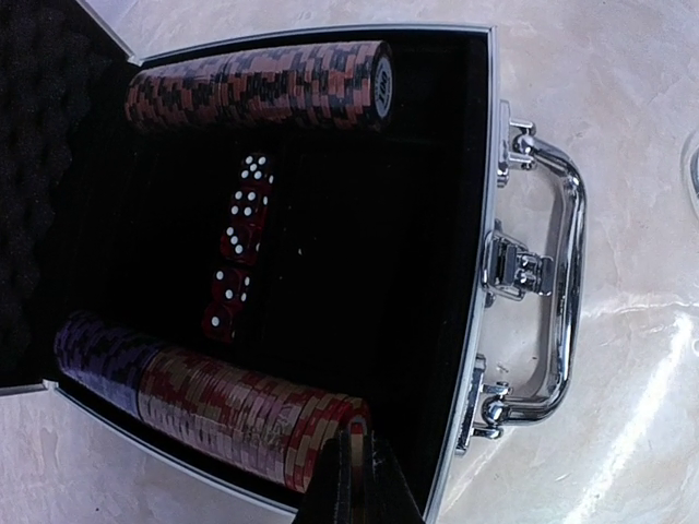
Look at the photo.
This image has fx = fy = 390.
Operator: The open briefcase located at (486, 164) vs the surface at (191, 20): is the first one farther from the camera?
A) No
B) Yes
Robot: A
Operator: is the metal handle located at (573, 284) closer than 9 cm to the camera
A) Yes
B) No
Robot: B
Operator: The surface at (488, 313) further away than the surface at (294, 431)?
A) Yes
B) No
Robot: A
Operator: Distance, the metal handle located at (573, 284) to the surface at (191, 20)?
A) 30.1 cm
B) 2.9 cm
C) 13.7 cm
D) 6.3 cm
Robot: A
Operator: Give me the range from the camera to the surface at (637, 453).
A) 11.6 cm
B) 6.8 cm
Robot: A
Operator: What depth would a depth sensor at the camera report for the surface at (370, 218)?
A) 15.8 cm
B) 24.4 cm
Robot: A
